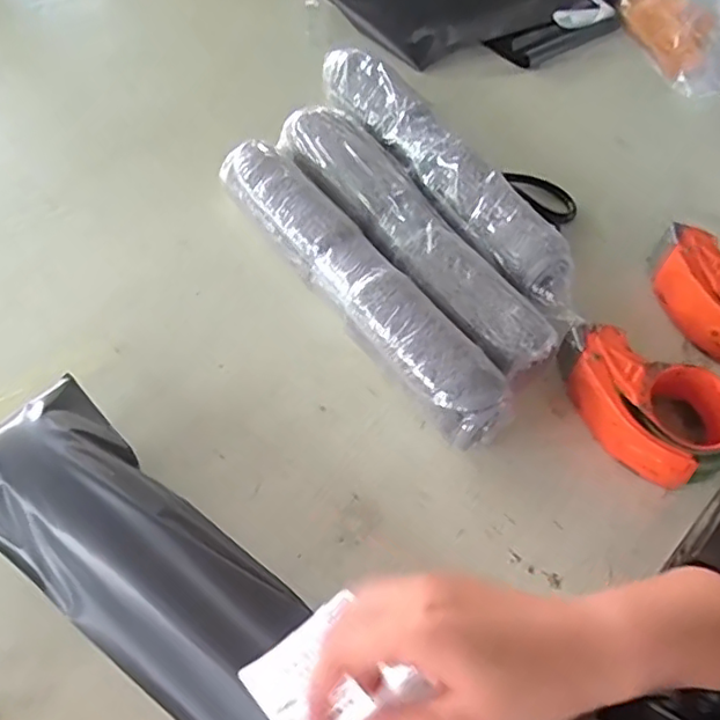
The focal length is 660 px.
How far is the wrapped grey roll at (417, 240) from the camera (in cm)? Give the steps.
Endpoints: (295, 111), (538, 361)
Physical size ≈ 35.6 cm
Apparent size = √((538 - 295)² + (361 - 111)²) = 349 px
Distance = focal length × physical size / apparent size = 660 × 35.6 / 349 = 67.3 cm
